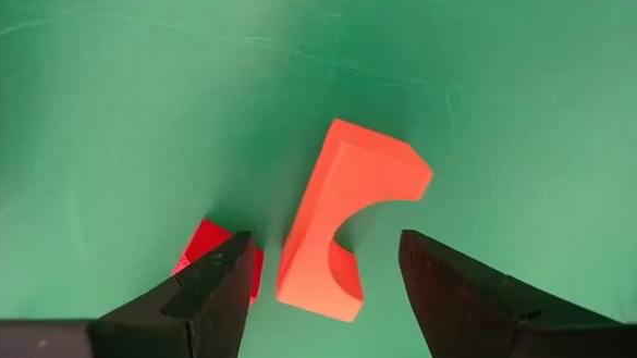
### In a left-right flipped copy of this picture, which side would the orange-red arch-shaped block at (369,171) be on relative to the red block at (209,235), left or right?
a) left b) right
a

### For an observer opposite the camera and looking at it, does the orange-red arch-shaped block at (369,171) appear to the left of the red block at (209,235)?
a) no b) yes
b

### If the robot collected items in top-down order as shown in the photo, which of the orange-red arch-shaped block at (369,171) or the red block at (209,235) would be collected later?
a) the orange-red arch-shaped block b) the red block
b

